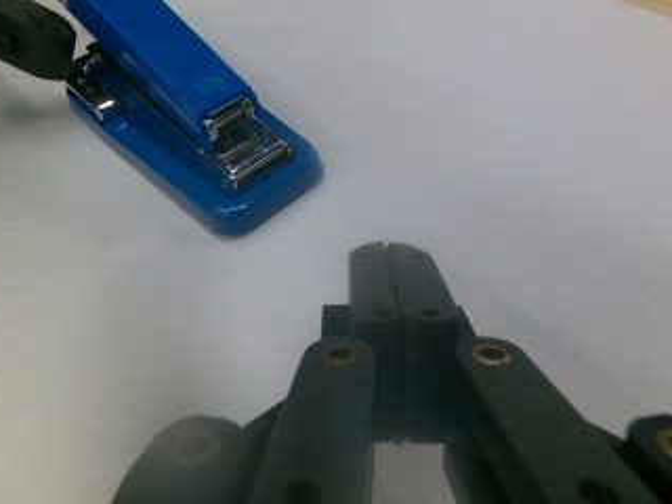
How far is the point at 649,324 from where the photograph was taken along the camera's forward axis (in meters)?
0.13

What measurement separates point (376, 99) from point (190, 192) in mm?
95

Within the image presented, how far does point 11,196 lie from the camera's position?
0.605ft

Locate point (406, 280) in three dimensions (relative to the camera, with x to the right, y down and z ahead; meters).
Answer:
(0.013, 0.005, 0.086)

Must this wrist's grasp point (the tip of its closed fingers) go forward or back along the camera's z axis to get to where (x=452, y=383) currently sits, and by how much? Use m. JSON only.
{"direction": "back", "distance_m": 0.042}

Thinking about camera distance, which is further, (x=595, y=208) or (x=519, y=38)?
(x=519, y=38)

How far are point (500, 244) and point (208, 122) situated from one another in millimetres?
107

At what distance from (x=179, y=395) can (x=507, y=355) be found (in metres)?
0.10

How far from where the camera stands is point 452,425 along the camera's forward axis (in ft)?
0.24

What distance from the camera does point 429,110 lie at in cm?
19.9

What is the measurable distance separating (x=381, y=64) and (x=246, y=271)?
0.428 feet

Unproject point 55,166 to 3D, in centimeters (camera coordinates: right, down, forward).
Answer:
(-11.8, -3.6, 19.3)

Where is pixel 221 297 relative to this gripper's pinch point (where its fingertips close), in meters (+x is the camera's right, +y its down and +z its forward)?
(-0.048, 0.008, 0.037)

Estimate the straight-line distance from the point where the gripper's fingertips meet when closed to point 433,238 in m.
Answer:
0.05

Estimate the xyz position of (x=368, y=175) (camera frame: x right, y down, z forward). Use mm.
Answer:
(13, -30, 178)

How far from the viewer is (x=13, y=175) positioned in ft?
0.63

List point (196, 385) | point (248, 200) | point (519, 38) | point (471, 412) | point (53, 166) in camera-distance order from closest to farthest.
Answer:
point (471, 412) < point (196, 385) < point (248, 200) < point (53, 166) < point (519, 38)

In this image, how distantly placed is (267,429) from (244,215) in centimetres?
10.7

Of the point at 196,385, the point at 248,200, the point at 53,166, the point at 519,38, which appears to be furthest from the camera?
the point at 519,38

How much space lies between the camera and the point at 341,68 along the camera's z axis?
0.22 metres

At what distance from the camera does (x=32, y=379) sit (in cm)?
13.7

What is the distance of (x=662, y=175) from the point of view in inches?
6.57

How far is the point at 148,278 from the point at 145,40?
0.271ft

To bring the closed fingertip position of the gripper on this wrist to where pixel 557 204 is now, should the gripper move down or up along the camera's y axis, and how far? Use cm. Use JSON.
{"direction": "up", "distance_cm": 2.3}

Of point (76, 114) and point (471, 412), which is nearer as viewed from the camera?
point (471, 412)

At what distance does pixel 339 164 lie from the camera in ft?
0.60

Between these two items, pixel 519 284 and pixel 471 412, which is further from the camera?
pixel 519 284
